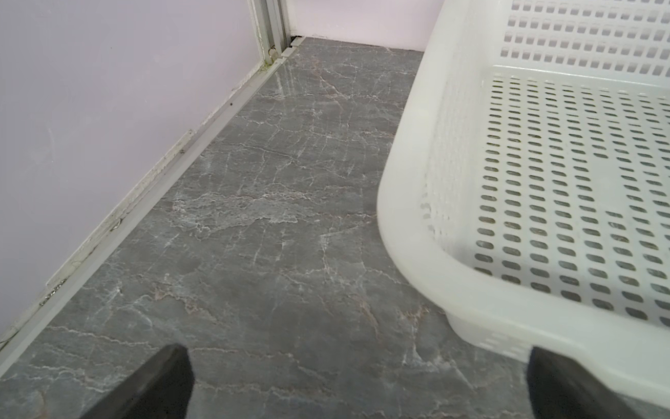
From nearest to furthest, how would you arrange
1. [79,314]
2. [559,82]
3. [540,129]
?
[79,314] < [540,129] < [559,82]

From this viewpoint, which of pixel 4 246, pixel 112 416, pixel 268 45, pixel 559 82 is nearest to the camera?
pixel 112 416

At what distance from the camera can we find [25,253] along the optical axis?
0.255 meters

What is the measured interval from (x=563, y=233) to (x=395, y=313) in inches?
4.67

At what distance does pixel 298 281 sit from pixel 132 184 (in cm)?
20.0

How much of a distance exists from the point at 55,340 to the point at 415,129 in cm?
22.6

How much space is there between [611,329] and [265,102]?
0.321m

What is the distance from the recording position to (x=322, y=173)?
0.901ft

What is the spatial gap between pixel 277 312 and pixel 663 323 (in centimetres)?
20.7

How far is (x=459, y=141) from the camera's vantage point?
23.3cm

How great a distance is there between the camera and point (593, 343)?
0.279 ft

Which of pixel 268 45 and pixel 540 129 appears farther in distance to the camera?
pixel 268 45

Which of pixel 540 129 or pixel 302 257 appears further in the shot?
pixel 540 129

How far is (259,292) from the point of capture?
219mm

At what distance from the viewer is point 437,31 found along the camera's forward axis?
192 millimetres

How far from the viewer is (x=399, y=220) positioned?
11.1 cm

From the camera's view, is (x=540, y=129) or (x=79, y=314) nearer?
(x=79, y=314)

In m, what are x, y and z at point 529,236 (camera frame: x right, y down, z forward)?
(0.124, 0.016, 0.217)

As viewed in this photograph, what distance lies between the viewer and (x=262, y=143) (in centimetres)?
30.5

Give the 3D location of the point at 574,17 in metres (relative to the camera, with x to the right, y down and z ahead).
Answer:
(0.225, -0.168, 0.295)

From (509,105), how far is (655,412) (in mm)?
223

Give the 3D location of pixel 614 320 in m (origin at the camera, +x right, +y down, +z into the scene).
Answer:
(0.071, 0.026, 0.087)

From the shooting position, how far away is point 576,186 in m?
0.238
